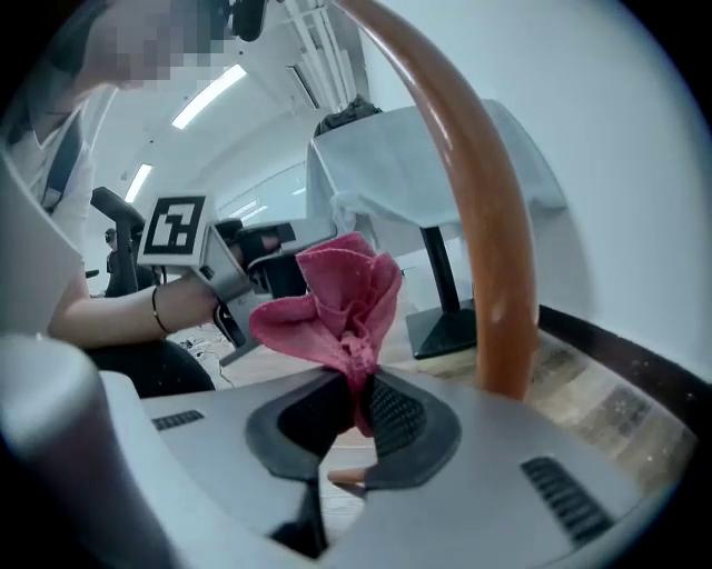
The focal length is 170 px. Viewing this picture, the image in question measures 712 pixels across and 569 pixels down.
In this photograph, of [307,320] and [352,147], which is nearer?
[307,320]

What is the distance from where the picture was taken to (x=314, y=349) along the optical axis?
0.311ft

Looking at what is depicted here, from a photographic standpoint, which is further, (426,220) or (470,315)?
(470,315)

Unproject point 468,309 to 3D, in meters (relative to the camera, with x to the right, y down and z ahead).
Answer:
(0.467, 0.107, 0.635)

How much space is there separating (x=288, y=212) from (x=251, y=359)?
7.405 ft

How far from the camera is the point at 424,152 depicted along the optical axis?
34.3cm

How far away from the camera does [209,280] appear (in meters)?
0.11

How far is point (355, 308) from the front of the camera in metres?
0.10

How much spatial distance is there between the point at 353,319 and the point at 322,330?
2.0cm

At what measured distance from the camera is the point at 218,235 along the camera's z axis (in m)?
0.11

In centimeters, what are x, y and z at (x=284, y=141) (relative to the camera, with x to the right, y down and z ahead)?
(-122.5, -235.5, 214.9)

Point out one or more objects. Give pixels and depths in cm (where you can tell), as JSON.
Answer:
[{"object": "pole", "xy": [490, 246]}, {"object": "cloth", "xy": [335, 301], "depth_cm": 10.0}]

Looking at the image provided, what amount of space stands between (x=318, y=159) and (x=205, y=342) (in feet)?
6.42

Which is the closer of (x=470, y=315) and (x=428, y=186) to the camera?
(x=428, y=186)

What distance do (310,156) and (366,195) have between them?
21.9 cm

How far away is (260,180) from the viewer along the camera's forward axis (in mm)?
2338

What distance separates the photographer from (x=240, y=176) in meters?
2.35

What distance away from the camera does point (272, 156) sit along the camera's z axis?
7.298ft
